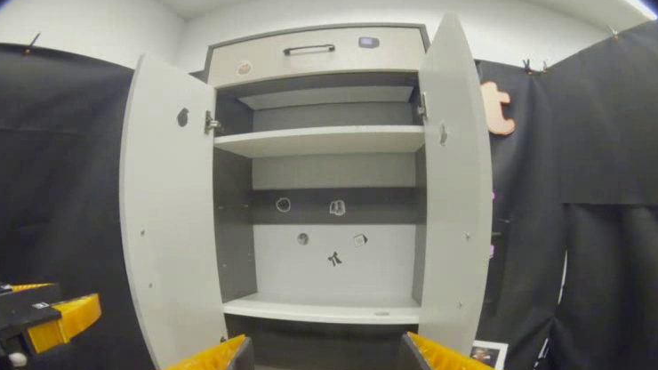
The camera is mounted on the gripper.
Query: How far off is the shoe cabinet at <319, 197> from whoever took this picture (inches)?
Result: 35.9 inches.
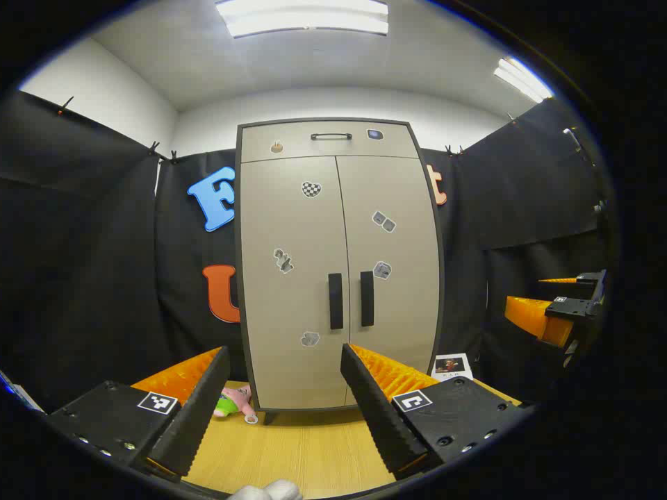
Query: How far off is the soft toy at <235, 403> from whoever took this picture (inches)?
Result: 20.0 inches.
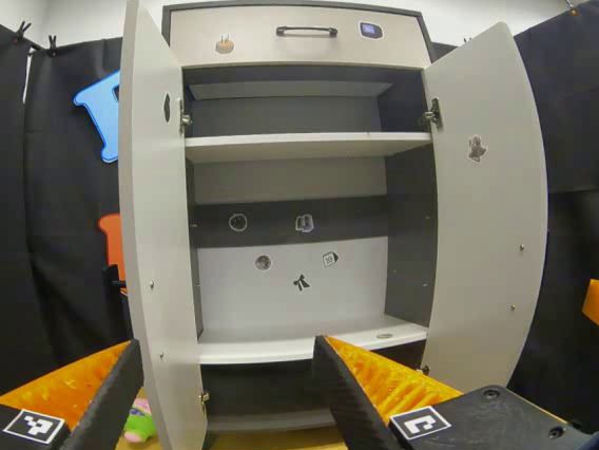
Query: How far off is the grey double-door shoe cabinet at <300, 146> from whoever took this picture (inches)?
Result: 21.2 inches.
